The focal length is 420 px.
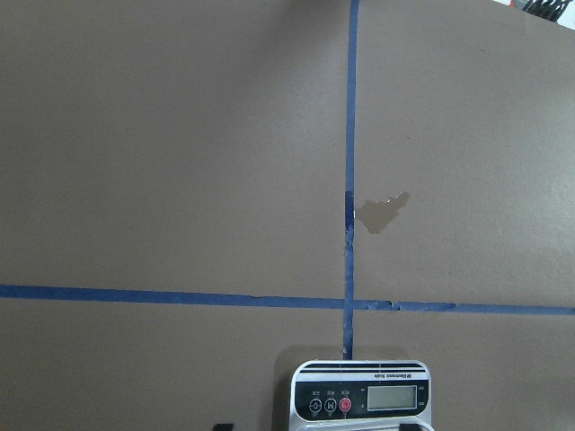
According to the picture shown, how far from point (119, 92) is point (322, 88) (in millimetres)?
200

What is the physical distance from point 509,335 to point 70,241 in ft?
1.541

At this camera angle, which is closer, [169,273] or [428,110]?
[169,273]

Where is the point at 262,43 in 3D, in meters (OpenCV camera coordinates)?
(-0.025, -0.176, 0.422)

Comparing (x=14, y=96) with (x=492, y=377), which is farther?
(x=492, y=377)

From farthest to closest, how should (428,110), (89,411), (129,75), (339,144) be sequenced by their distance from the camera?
(428,110) > (339,144) > (129,75) > (89,411)

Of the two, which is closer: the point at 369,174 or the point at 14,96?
the point at 14,96

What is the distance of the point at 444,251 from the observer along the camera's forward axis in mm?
466

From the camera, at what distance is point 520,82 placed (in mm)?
546

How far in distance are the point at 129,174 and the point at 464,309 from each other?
37.4 cm

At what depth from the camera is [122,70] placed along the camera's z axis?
0.369 meters

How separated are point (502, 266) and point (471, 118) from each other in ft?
0.596

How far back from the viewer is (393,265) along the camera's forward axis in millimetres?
440

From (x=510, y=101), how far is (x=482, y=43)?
0.082 m

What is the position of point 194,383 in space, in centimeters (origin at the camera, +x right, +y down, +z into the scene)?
(-7.9, 14.1, 35.4)

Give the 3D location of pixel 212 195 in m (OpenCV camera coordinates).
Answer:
(-0.069, -0.021, 0.382)

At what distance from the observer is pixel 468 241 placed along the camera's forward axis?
48.0 cm

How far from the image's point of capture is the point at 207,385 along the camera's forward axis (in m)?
0.357

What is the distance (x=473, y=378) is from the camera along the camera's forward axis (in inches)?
17.93

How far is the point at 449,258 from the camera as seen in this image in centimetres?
46.7

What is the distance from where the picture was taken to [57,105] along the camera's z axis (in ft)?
1.138

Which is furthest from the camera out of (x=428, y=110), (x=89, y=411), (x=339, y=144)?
(x=428, y=110)

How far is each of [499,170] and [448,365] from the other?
24.3 cm
